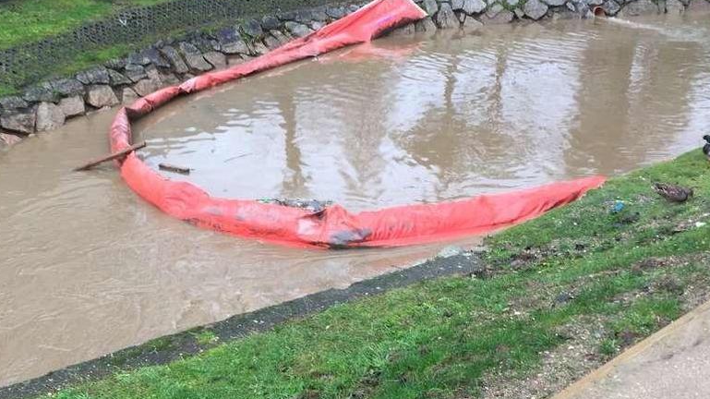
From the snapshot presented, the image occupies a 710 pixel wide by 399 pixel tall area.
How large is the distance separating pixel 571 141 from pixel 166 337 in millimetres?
8218

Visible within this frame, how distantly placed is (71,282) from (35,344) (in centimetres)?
119

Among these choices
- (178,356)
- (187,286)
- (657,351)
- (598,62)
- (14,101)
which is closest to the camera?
(657,351)

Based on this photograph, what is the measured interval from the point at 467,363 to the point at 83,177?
27.1 ft

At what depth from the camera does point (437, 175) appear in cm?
1135

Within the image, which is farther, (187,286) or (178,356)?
(187,286)

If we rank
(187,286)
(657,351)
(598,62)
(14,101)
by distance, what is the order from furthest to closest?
(598,62), (14,101), (187,286), (657,351)

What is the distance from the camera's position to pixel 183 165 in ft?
38.3

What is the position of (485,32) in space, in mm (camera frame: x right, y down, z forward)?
(3438, -4401, 19624)

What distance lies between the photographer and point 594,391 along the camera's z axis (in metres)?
4.11

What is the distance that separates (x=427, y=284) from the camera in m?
6.93

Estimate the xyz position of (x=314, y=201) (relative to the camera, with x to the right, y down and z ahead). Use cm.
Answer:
(-55, 3, 1010)

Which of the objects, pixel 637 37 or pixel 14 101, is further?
pixel 637 37

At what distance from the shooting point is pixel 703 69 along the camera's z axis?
53.3 feet

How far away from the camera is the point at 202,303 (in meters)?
8.18

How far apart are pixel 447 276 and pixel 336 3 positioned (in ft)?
43.1

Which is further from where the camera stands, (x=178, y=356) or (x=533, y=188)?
(x=533, y=188)

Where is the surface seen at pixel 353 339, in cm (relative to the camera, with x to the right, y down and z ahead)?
(-1, 106, 568)

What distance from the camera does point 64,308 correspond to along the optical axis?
26.5ft

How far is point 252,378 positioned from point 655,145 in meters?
9.45

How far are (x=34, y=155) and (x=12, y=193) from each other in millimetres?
1429

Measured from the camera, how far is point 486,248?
8.05 m

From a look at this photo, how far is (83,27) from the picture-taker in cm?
1497
